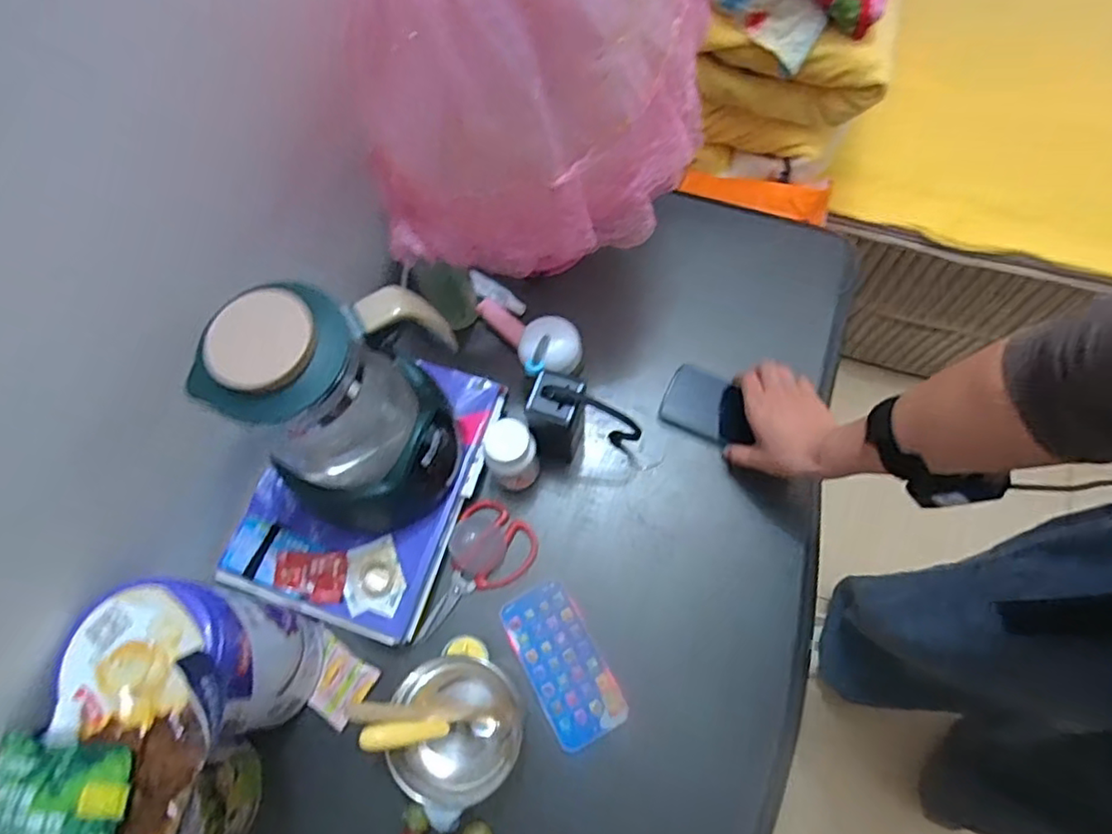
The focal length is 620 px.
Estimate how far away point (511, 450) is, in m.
0.634
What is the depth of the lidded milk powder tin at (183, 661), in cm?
55.2
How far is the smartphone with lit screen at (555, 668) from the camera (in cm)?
63.4
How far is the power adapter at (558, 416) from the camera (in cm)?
65.8
